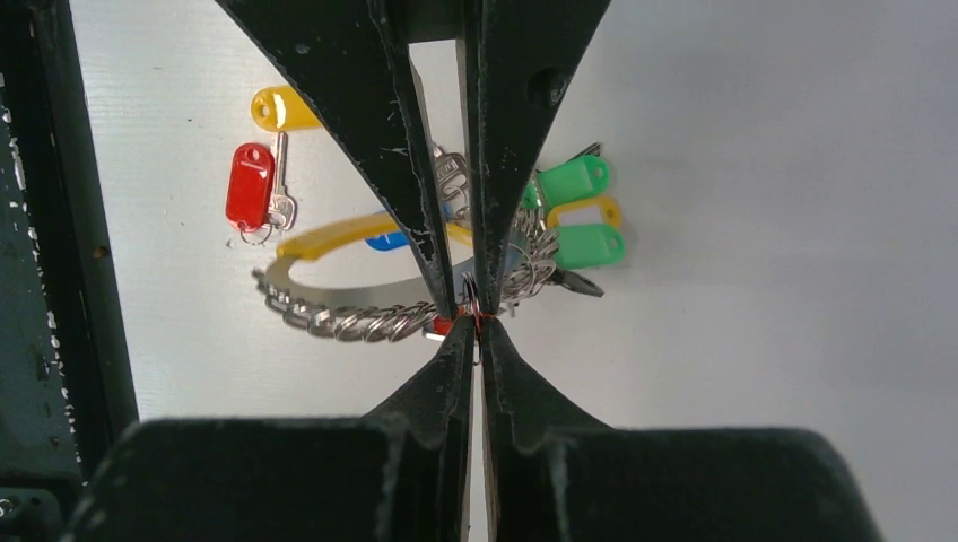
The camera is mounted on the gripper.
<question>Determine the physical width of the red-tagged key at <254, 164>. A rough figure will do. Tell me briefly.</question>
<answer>Something like 23 mm.</answer>
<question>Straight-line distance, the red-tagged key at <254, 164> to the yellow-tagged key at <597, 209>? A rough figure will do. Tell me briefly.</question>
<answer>183 mm</answer>
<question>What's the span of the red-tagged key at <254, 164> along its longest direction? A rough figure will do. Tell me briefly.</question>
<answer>Around 49 mm long.</answer>
